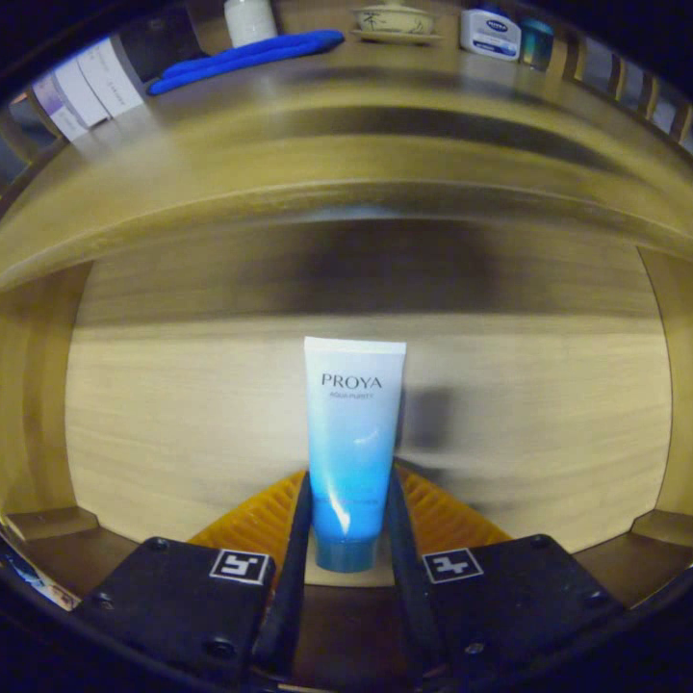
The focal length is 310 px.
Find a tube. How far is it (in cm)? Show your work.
Location: (352, 433)
Endpoints: (309, 455), (394, 455)
Apparent size = 394 - 309 = 85 px
Actual size: about 3.4 cm
Depth = focal length * actual size / apparent size = 310 * 3.4 / 85 = 12.4 cm
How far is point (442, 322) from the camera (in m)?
0.16
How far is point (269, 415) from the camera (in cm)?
15.4
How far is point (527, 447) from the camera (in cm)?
13.9
